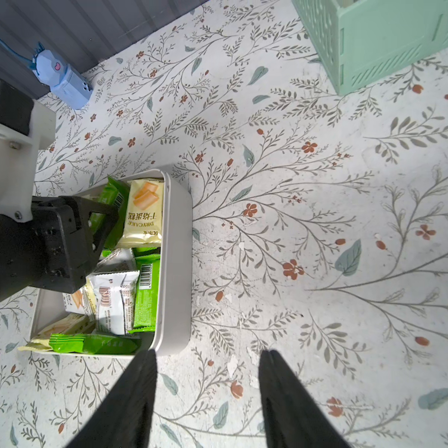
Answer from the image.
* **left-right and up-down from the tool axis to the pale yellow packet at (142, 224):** Left: 76 mm, down: 40 mm
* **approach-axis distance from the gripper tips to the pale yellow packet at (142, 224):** 180 mm
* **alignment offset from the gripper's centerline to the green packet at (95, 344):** Left: 114 mm, down: 124 mm
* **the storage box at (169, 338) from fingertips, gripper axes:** Left: 39 mm, down: 111 mm, forward: 102 mm
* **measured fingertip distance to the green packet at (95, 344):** 199 mm
